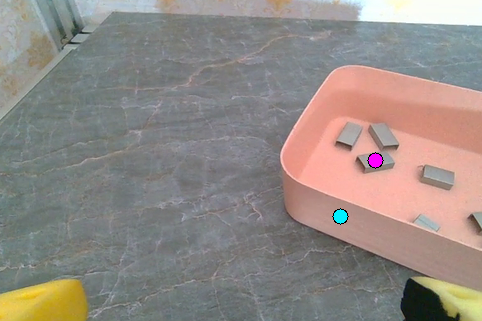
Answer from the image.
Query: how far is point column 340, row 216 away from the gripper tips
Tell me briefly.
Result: Approximately 9.5 centimeters.
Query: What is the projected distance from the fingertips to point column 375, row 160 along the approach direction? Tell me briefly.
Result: 14.2 centimeters forward.
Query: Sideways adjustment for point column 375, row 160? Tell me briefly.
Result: For point column 375, row 160: 9.4 centimeters right.
